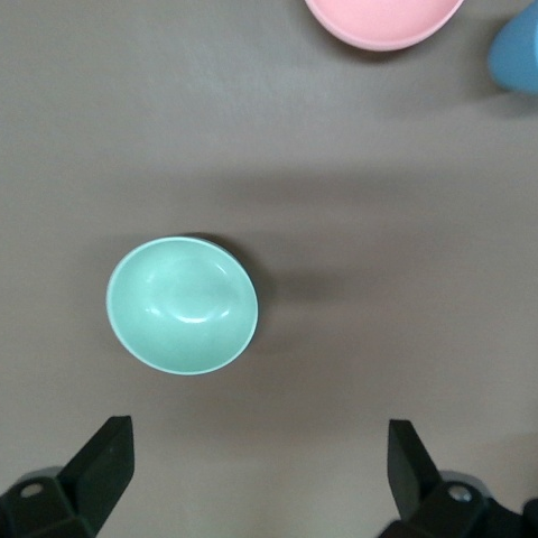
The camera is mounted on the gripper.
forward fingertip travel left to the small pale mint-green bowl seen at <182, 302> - 278 mm
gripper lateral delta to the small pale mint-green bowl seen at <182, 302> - 99 mm to the left
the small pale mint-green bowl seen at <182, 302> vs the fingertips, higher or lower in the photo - higher
